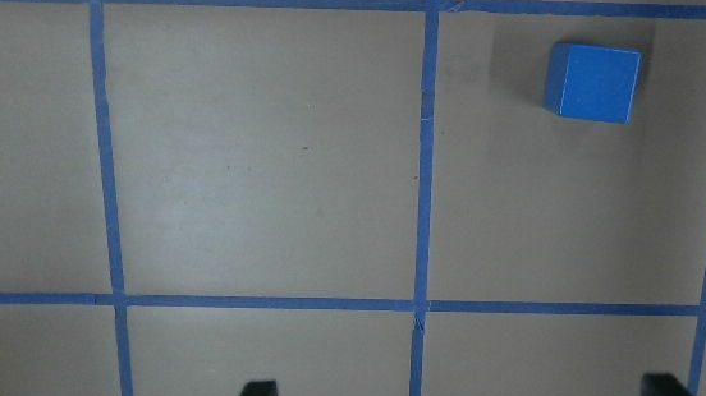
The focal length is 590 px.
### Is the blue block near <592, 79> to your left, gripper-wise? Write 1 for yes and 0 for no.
0

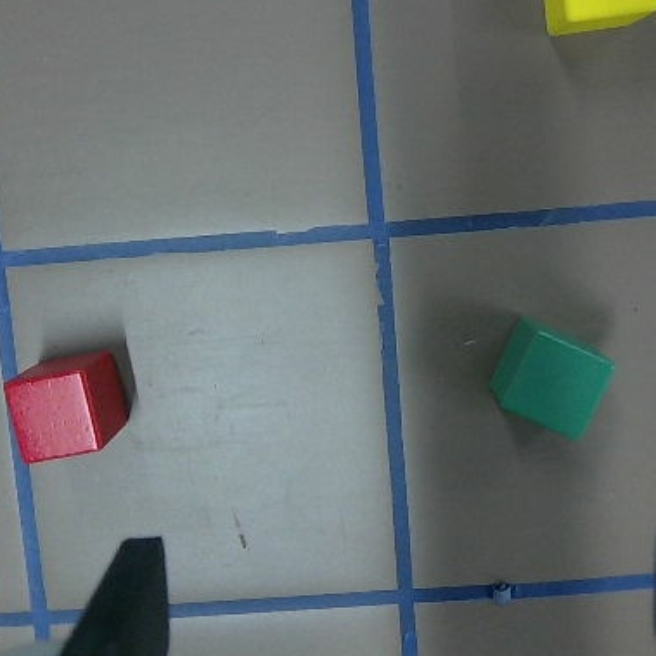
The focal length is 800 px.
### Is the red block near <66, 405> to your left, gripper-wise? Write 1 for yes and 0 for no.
1

